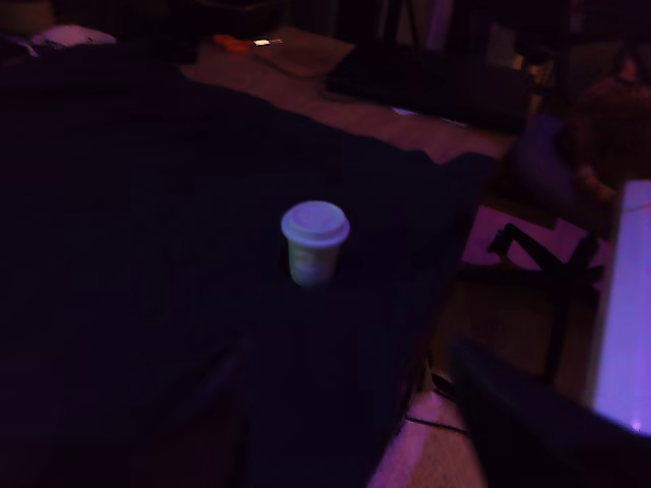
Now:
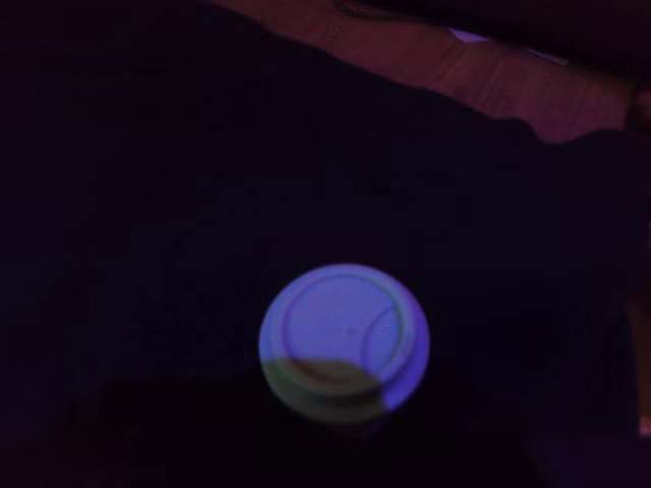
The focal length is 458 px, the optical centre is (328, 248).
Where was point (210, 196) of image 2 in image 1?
[237, 179]
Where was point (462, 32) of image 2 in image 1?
[399, 109]
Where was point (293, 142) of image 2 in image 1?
[285, 158]
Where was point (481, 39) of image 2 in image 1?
[411, 113]
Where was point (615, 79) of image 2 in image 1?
[498, 134]
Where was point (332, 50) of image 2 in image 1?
[314, 117]
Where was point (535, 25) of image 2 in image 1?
[445, 103]
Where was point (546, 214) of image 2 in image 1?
[424, 190]
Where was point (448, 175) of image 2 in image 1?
[372, 173]
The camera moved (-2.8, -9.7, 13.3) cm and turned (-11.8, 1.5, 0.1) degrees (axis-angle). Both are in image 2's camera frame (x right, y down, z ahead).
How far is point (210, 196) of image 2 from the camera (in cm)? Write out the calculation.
Same point in image 1: (237, 179)
Lens distortion: small
Without the rotation = (237, 179) rotated by (11.8, -1.5, -0.1) degrees = (219, 77)
Parallax in y = 77 − 196 = -119 px
Pixels from centre = 77 − 248 = -171 px
Depth = (focal length × move down − pixels from centre × move ahead) / parallax = (458 × (-9.7) − (-171) × 13.3) / (-119) = (-4442.6 − (-2274.3)) / (-119) = -2168.3 / (-119) = 18.2 cm
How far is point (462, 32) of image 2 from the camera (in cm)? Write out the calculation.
Same point in image 1: (399, 109)
Lens distortion: small
Without the rotation = (399, 109) rotated by (11.8, -1.5, -0.1) degrees = (392, -2)
Parallax in x = 392 − 462 = -70 px
Pixels from centre = 392 − 328 = 64 px
Depth = (focal length × move right − pixels from centre × move ahead) / parallax = (458 × (-2.8) − 64 × 13.3) / (-70) = (-1282.4 − 851.2) / (-70) = -2133.6 / (-70) = 30.5 cm
